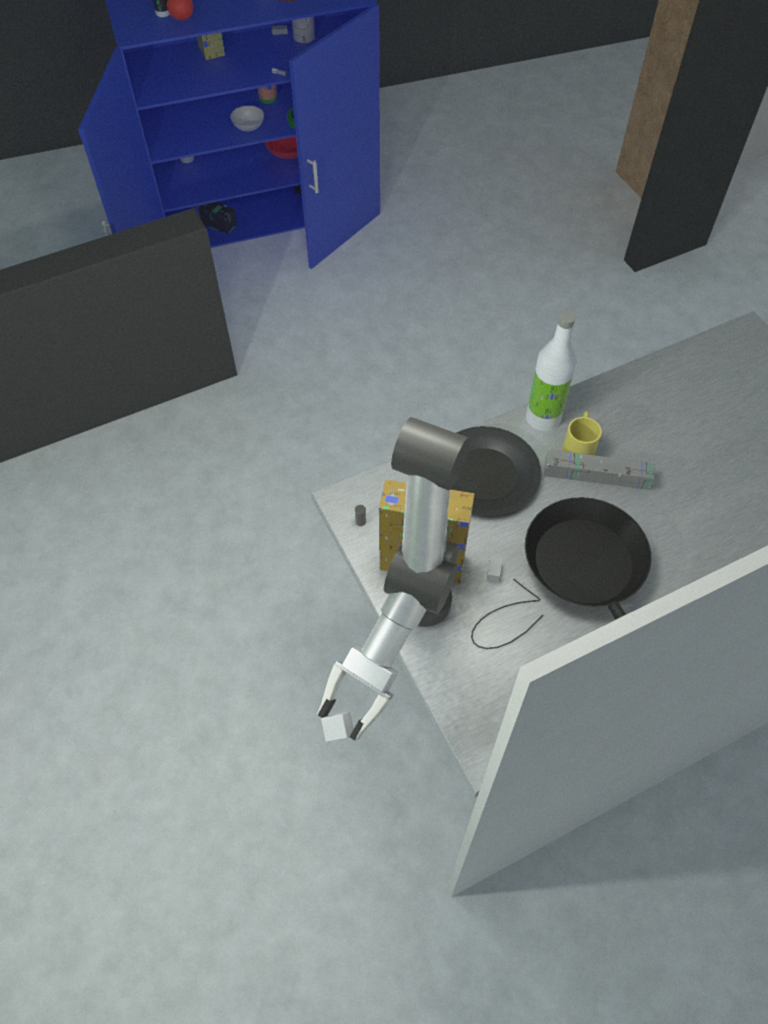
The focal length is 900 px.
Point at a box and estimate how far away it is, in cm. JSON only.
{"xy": [599, 469], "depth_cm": 180.5}
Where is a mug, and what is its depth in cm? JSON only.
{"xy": [583, 434], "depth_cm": 187.5}
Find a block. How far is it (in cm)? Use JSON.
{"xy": [337, 726], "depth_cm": 133.7}
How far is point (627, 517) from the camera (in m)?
1.745
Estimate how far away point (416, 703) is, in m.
2.430
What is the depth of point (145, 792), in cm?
230.4
